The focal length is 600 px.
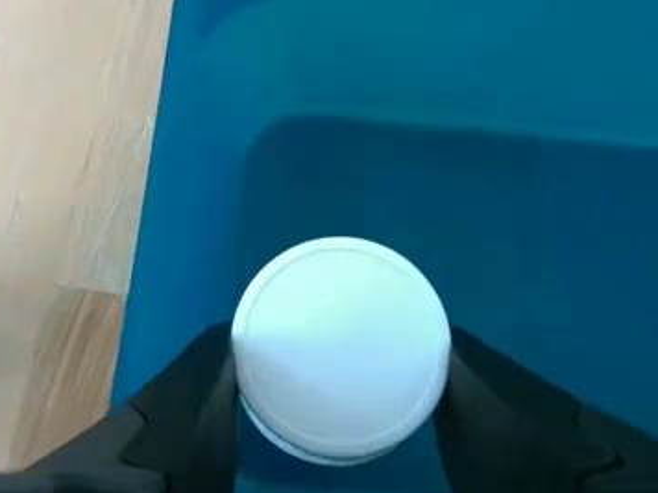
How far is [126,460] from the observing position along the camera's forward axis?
59 millimetres

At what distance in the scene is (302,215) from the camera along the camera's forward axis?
17.7cm

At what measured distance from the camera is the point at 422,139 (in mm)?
185

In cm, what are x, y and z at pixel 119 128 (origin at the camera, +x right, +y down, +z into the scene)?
(-6.5, -3.7, 18.1)

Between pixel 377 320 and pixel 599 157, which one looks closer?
pixel 377 320

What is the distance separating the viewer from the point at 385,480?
0.539 ft

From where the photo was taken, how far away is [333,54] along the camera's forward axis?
0.524 feet

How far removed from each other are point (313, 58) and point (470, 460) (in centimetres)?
11.3

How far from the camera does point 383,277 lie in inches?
4.02

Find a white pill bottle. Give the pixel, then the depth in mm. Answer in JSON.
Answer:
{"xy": [344, 349], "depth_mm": 99}

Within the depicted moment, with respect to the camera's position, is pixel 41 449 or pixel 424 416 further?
pixel 41 449

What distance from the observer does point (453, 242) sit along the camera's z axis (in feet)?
0.589

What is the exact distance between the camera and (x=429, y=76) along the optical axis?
0.167 metres

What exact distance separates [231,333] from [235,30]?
3.11 inches

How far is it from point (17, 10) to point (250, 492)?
167 millimetres

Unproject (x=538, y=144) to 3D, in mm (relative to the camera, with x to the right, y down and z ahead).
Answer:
(64, -31, 189)

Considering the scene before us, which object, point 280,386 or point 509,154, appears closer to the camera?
point 280,386
